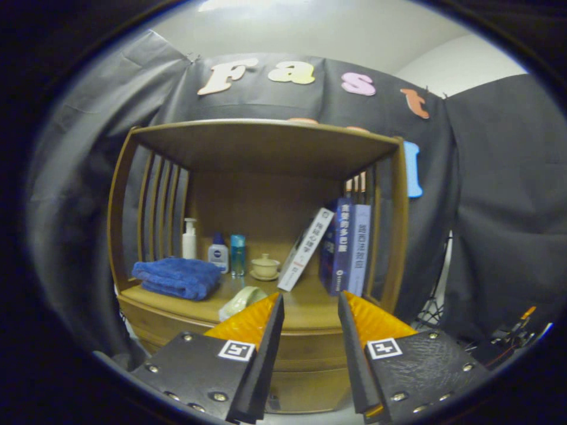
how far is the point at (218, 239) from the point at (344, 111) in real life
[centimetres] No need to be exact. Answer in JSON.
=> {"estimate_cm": 75}
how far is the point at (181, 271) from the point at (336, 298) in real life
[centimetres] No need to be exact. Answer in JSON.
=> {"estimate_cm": 36}
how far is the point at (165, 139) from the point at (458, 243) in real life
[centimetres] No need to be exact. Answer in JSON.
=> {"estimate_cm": 129}
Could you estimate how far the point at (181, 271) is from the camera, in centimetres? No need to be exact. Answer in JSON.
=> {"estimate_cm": 37}
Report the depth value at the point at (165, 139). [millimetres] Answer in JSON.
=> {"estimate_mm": 336}
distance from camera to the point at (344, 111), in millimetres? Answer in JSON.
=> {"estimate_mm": 695}
